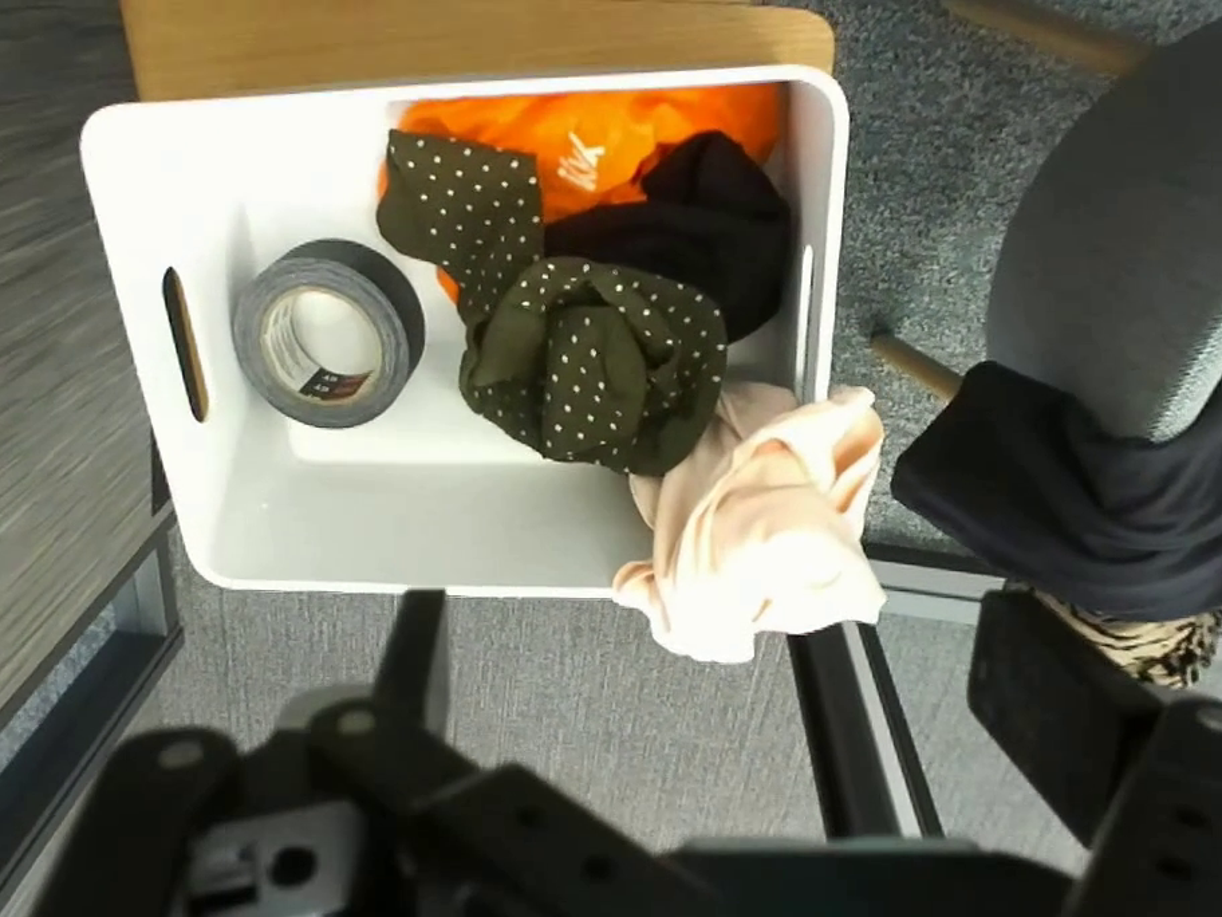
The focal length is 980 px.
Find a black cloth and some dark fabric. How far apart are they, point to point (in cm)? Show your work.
Black cloth: at (1111, 518), depth ≈ 53.9 cm
Dark fabric: at (706, 236), depth ≈ 55.7 cm
Offset across the image ≈ 27.0 cm
Depth offset = 55.7 - 53.9 = 1.8 cm
Total distance = sqrt(offset across the image^2 + depth offset^2) = sqrt(27.0^2 + 1.8^2) = 27.1 cm
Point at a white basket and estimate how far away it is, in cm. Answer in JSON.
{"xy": [409, 500], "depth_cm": 67.0}
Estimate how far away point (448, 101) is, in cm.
57.0
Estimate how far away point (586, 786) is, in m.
1.79
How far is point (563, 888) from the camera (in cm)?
8.1
